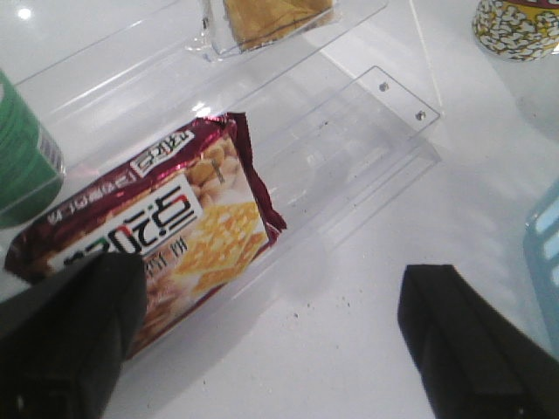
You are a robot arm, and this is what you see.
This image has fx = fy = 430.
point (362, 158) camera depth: 390 mm
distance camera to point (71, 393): 66 mm
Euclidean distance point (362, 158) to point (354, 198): 43 mm
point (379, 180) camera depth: 378 mm
